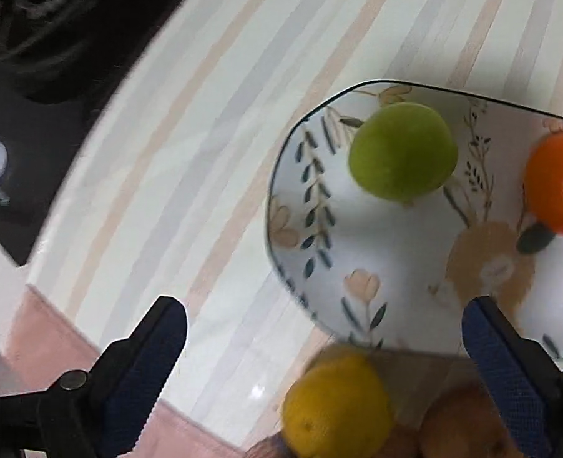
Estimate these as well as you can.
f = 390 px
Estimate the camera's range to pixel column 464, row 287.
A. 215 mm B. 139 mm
A
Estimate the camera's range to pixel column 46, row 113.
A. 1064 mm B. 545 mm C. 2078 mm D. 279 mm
D
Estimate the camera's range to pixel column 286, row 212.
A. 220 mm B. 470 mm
A
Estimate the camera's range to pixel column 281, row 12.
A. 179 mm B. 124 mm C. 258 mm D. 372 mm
C
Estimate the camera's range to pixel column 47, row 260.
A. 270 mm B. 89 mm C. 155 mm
A
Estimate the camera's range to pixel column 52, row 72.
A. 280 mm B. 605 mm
A
